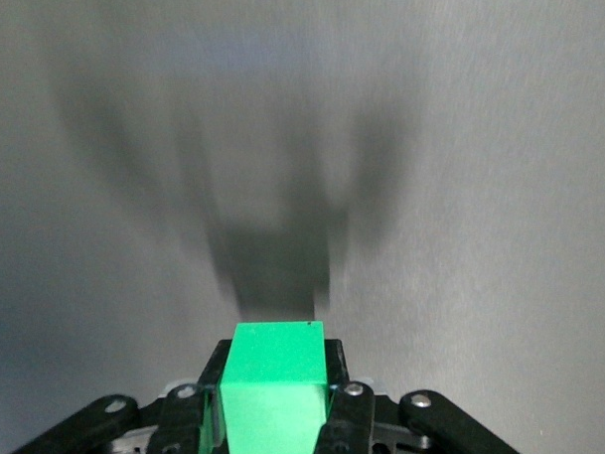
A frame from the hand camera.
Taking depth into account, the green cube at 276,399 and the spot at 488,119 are 12 centimeters apart.
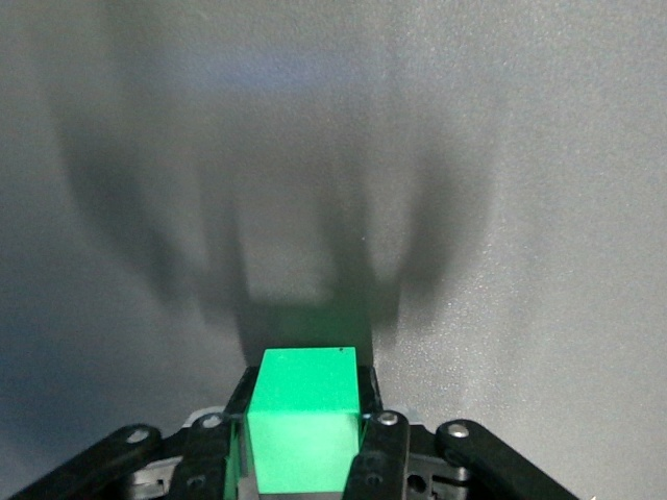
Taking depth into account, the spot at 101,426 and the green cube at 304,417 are 12 centimeters apart.
